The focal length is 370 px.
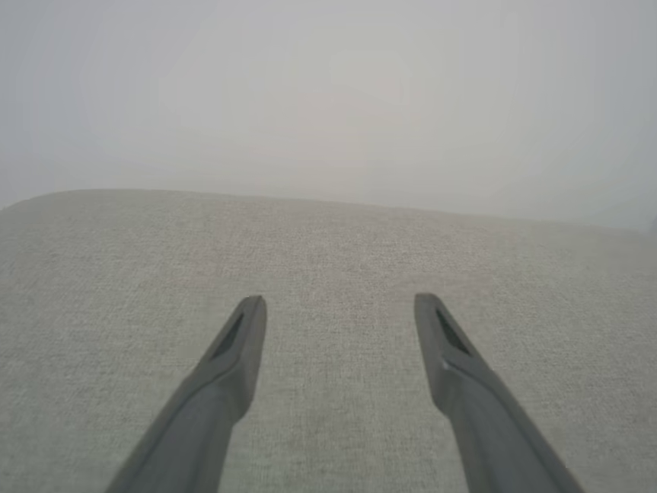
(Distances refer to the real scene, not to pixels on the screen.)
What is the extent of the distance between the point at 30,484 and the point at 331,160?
0.51 meters

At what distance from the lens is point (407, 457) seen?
171 millimetres

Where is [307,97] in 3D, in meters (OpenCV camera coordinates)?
(-0.029, -0.213, 0.533)

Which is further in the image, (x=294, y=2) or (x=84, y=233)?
(x=294, y=2)

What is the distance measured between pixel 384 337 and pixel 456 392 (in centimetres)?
15.2

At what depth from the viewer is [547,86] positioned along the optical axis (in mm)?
541

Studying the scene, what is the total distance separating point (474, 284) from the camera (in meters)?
0.26

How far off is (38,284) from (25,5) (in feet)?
1.34

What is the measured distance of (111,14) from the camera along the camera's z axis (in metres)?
0.46

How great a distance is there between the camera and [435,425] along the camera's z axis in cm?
18.2

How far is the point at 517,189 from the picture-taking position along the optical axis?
63.6 cm

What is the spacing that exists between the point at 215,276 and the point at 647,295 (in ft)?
1.02

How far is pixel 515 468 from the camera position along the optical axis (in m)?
0.06

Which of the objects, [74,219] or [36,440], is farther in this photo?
[74,219]

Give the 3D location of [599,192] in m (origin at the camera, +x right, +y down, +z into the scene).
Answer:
(0.487, -0.097, 0.641)

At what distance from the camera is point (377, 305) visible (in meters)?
0.24

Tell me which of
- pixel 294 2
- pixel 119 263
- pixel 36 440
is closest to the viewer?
pixel 36 440

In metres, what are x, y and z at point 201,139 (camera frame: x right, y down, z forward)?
(-0.187, -0.159, 0.557)

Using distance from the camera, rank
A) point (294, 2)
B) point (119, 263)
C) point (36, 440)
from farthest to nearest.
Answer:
point (294, 2), point (119, 263), point (36, 440)

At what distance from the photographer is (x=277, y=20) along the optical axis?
47.4cm

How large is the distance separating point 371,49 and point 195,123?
10.57 inches

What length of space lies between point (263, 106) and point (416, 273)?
0.38 metres
